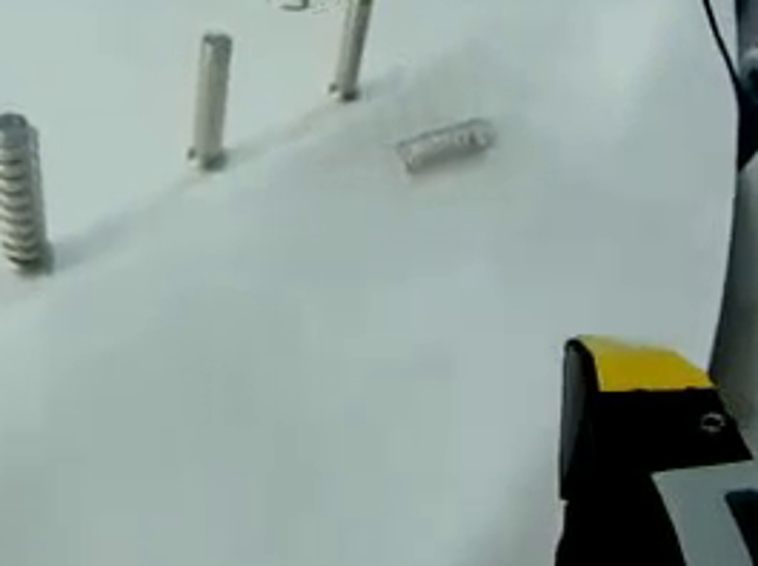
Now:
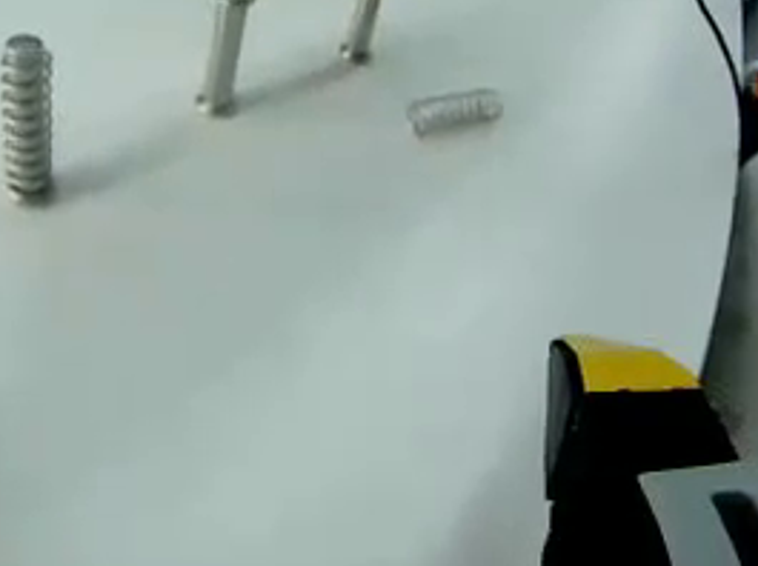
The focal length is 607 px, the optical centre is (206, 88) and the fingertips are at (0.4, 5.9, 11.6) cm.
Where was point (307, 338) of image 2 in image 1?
[304, 387]
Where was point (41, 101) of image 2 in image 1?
[30, 175]
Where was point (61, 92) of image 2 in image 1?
[46, 164]
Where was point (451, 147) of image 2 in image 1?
[444, 180]
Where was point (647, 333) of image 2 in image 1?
[658, 335]
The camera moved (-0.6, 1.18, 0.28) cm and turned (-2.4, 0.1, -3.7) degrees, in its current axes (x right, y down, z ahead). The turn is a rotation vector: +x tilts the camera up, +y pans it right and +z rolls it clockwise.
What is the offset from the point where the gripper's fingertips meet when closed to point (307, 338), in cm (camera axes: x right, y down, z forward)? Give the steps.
Match in image 1: (304, 387)
Lens distortion: too large to triangulate
Estimated depth ≈ 16.5 cm
Right of the camera ≈ 3.0 cm
Down from the camera ≈ 7.3 cm
From the fingertips = (right, down, depth) - fingertips = (3.0, 7.3, 16.5) - (0.4, 5.9, 11.6) = (2.6, 1.4, 4.9) cm
Is that point where the fingertips would close? no
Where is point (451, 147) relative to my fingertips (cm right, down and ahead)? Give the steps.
Match in image 1: (444, 180)
Lens distortion: too large to triangulate
Estimated depth ≈ 25.6 cm
Right of the camera ≈ 11.0 cm
Down from the camera ≈ 2.6 cm
From the fingertips = (right, down, depth) - fingertips = (11.0, 2.6, 25.6) - (0.4, 5.9, 11.6) = (10.6, -3.3, 14.0) cm
Is that point where the fingertips would close? no
